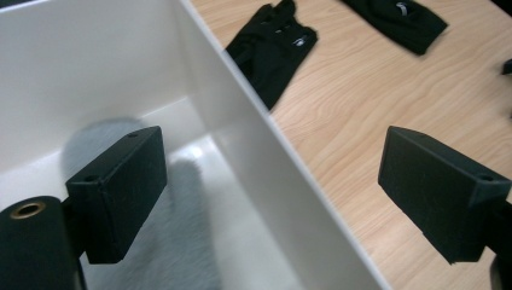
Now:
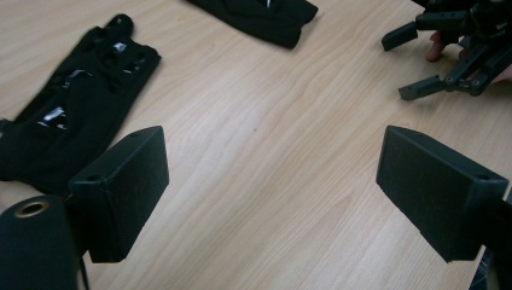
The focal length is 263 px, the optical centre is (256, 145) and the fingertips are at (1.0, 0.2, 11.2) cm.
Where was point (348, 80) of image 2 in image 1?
[466, 91]
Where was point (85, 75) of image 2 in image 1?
[264, 40]
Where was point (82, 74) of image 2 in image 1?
[262, 38]
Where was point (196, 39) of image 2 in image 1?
[343, 30]
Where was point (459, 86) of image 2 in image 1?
out of view
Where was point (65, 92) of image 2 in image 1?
[253, 49]
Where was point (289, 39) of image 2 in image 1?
[422, 46]
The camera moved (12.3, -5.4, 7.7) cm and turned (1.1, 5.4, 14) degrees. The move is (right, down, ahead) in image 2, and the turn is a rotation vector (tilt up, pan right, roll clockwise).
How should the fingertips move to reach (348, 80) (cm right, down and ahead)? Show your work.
Match in image 1: (466, 91)
Lens distortion: small
Corrected for the turn = (466, 91) rotated by (-1.1, -5.4, -14) degrees = (411, 57)
Parallax in x = 411 − 348 = 63 px
Pixels from centre = 411 − 256 = 155 px
Depth = (focal length × move right − pixels from centre × move ahead) / parallax = (263 × 12.3 − 155 × 7.7) / 63 = (3234.9 − 1193.5) / 63 = 2041.4 / 63 = 32.4 cm
Right of the camera = (x − centre x) × depth / focal length = (348 − 256) × 32.4 / 263 = 11.3 cm
Down from the camera = (y − centre y) × depth / focal length = (80 − 145) × 32.4 / 263 = -8.0 cm
Offset = (right, down, depth) − fingertips = (11.3, -8.0, 32.4) − (1.0, 0.2, 11.2) = (10.3, -8.2, 21.2) cm
Between the fingers? no
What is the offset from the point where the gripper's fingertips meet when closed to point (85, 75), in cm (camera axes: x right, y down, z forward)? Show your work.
Match in image 1: (264, 40)
Lens distortion: small
Corrected for the turn = (264, 40) rotated by (-1.1, -5.4, -14) degrees = (214, 49)
Parallax in x = 214 − 85 = 129 px
Pixels from centre = 214 − 256 = -42 px
Depth = (focal length × move right − pixels from centre × move ahead) / parallax = (263 × 12.3 − (-42) × 7.7) / 129 = (3234.9 − (-323.4)) / 129 = 3558.3 / 129 = 27.6 cm
Right of the camera ≈ -18.2 cm
Down from the camera ≈ -7.4 cm
Offset = (right, down, depth) − fingertips = (-18.2, -7.4, 27.6) − (1.0, 0.2, 11.2) = (-19.2, -7.6, 16.4) cm
Between the fingers? no
